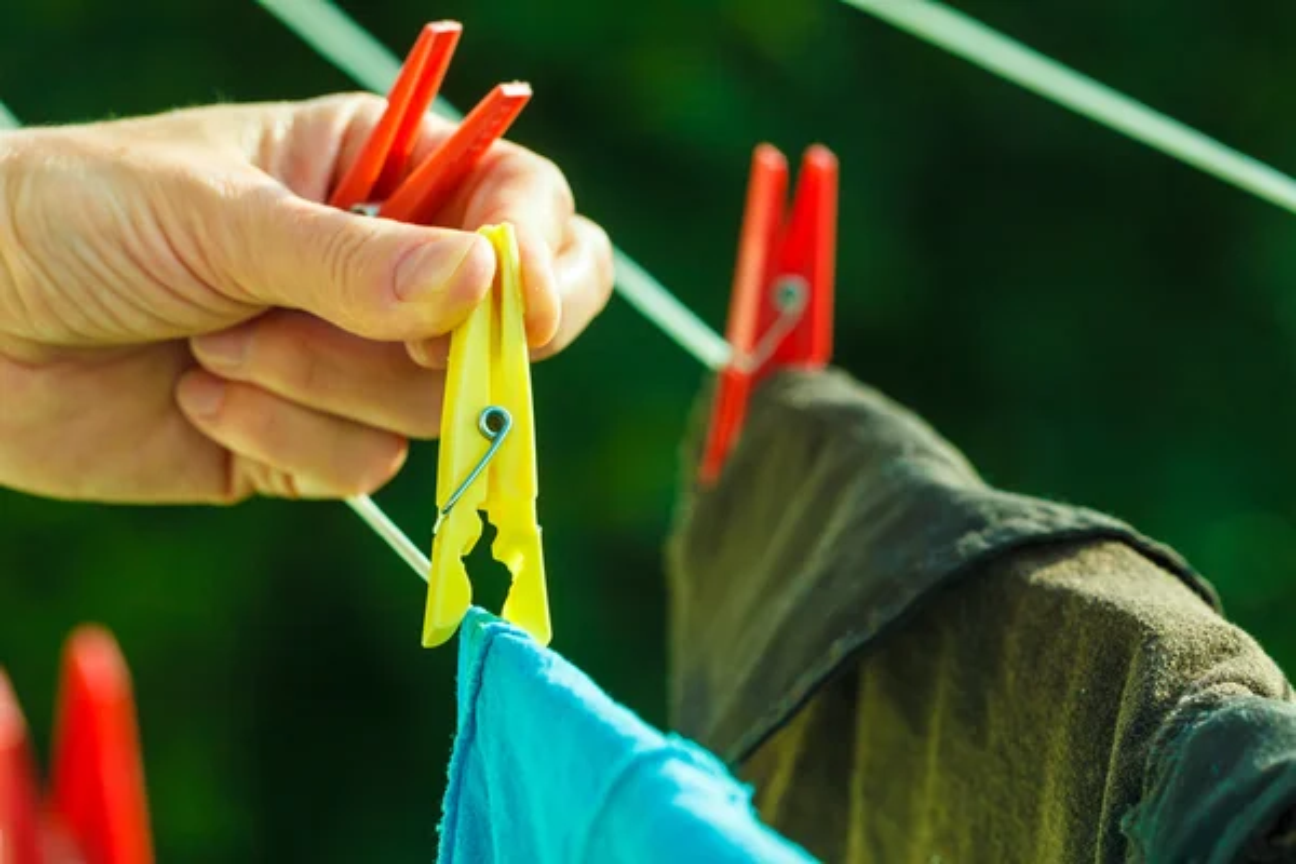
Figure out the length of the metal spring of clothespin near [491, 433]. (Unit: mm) It comes to about 23 mm.
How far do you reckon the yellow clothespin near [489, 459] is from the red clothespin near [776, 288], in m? Somewhere around 0.239 m.
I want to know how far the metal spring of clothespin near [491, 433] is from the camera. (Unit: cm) It's 40.8 cm away.
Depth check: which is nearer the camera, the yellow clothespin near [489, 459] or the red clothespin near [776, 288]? the yellow clothespin
